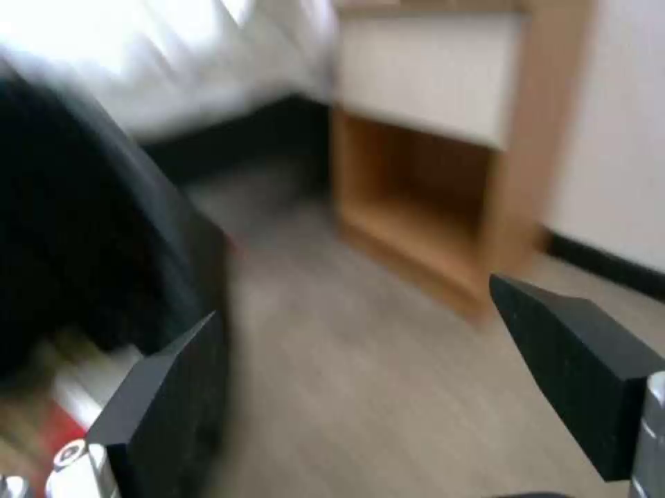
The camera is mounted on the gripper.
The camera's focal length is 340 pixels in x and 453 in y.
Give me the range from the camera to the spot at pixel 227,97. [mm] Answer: 681 mm
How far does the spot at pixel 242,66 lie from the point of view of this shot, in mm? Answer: 663 mm
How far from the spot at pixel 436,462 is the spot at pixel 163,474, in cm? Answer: 43 cm
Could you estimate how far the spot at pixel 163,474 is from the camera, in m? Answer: 0.09 m
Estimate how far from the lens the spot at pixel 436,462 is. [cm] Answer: 44 cm
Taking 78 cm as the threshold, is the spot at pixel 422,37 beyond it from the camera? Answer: nope
